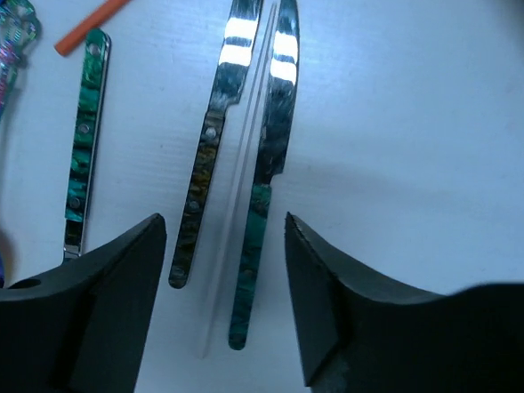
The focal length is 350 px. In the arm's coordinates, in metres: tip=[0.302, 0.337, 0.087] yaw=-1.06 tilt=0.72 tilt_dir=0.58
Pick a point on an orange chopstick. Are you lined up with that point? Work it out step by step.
Orange chopstick: pixel (90, 21)
Spot straight below the gripper: (236, 191)
Gap right in the picture ≈ -0.084 m
Gap up in the picture ≈ 0.100 m
Picture right, in the arm's axes = (cos(yaw), sin(yaw)) = (cos(-1.06), sin(-1.06)) = (0.489, -0.872)
Picture up, in the arm's axes = (-sin(yaw), cos(yaw)) = (0.872, 0.489)
Move = gap right × picture right + gap up × picture up = -0.084 × (0.489, -0.872) + 0.100 × (0.872, 0.489) = (0.046, 0.122) m
New position = tip + move = (0.302, 0.337) + (0.046, 0.122) = (0.348, 0.459) m
Length of the move = √(0.046² + 0.122²) = 0.130 m
Lined up (within 0.02 m)? 0.130 ≥ 0.02, so no
